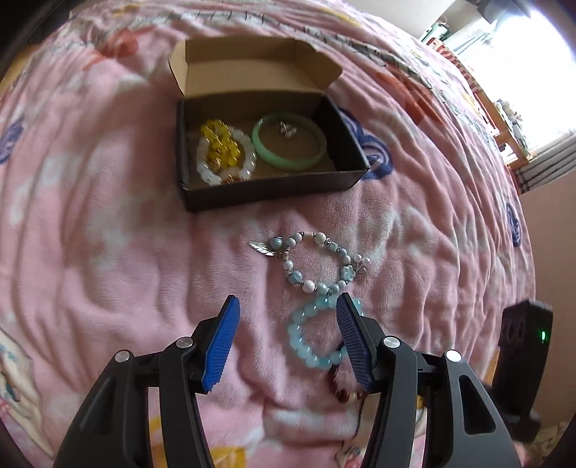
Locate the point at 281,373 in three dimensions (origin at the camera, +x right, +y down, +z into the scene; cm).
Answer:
(-0.4, 10.2, 16.0)

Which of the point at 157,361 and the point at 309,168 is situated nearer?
the point at 157,361

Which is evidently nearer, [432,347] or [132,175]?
[132,175]

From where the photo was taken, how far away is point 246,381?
0.149m

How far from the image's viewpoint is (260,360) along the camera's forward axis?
0.511ft

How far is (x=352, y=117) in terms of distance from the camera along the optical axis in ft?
0.790

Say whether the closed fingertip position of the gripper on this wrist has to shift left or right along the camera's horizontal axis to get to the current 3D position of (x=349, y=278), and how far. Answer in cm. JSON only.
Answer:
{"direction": "right", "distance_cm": 5.5}

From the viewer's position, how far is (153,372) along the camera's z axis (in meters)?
0.059

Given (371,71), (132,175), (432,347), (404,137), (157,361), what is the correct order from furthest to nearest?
(371,71) → (404,137) → (432,347) → (132,175) → (157,361)

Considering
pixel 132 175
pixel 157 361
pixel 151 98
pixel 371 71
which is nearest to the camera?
pixel 157 361

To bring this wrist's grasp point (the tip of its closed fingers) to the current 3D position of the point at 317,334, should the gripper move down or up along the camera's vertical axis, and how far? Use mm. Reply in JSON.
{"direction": "down", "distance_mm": 38}

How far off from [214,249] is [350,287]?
11.9 cm

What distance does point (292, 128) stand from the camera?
0.202 metres

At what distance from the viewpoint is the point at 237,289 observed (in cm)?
15.9

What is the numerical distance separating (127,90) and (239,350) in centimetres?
30.5

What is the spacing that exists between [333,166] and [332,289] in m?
0.116

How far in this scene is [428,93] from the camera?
296 millimetres

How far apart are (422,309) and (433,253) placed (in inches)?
2.67

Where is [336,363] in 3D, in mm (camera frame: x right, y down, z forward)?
(44, 102, 172)

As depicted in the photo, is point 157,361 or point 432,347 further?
point 432,347

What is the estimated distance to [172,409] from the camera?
0.043 meters

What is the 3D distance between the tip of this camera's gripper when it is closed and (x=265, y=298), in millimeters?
40

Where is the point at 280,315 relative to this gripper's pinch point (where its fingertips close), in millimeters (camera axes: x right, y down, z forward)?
(-4, 19, 39)

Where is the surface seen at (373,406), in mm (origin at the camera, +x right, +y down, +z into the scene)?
(87, 158, 167)

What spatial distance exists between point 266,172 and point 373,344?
159 mm

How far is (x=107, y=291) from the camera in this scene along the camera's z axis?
12.4 cm

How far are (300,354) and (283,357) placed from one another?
1.4 cm
